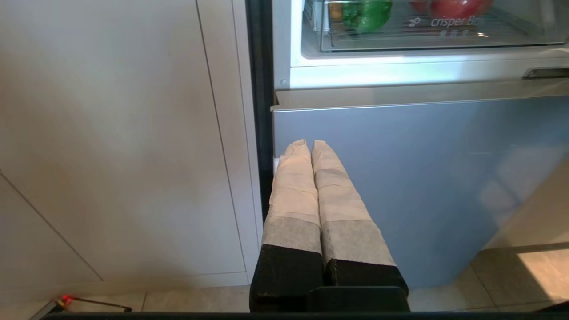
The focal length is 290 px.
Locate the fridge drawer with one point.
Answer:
(426, 34)

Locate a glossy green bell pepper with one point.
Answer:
[367, 14]

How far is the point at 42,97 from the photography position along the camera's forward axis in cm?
47.6

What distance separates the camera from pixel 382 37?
0.494 m

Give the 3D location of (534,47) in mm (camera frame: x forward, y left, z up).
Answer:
(505, -438, 199)

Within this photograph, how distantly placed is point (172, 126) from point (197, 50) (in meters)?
0.159

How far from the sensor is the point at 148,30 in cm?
42.4

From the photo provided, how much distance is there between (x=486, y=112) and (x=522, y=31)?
0.173 meters

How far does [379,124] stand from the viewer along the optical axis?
485 millimetres

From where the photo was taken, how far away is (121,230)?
73.0 cm

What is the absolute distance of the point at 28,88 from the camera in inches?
18.25

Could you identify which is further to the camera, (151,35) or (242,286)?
(242,286)

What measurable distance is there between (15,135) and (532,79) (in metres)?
0.953

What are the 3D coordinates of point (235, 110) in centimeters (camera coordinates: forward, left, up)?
(53.2, 9.3, 9.3)

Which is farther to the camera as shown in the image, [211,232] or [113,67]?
[211,232]

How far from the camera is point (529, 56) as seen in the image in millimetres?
504

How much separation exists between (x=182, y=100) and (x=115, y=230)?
437 millimetres

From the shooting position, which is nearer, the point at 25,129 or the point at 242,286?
the point at 25,129

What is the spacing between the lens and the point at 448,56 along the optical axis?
0.488 metres
